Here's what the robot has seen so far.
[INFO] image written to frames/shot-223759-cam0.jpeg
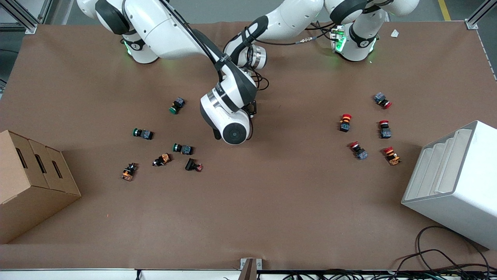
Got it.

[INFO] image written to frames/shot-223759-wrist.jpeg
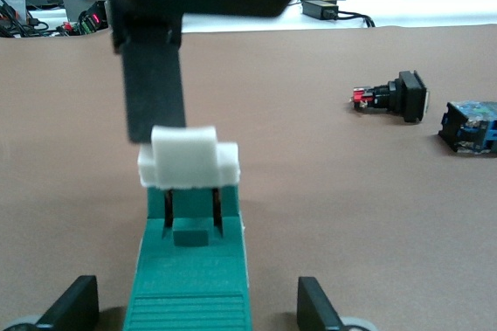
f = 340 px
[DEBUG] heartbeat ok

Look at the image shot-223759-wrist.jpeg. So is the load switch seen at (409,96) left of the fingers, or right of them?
Right.
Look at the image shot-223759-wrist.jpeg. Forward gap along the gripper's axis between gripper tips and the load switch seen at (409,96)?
Around 14.0cm.
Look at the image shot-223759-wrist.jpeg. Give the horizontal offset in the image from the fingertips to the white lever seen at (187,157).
Left by 0.2cm.
